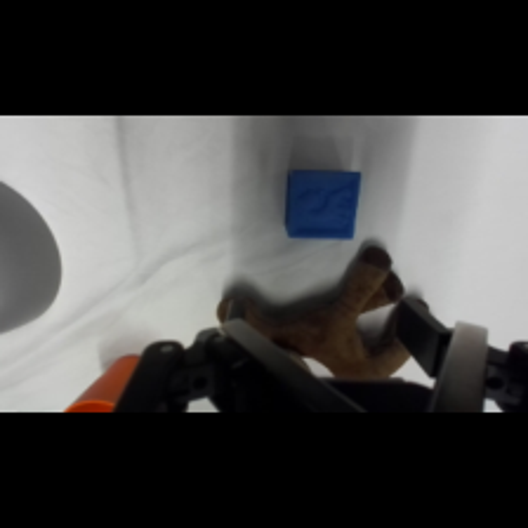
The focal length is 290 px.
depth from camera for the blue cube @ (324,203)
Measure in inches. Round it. Somewhere near 9 inches.
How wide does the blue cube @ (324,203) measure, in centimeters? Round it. Just about 6 centimeters.
